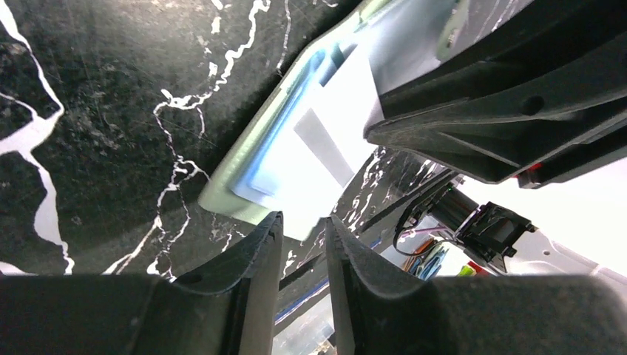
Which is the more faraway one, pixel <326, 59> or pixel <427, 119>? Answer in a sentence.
Comparing pixel <427, 119> and pixel <326, 59>, the more distant object is pixel <427, 119>.

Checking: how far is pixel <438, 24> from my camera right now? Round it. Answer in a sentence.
In this image, the depth of pixel <438, 24> is roughly 19 cm.

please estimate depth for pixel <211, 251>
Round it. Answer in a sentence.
In camera coordinates, pixel <211, 251> has a depth of 18 cm.

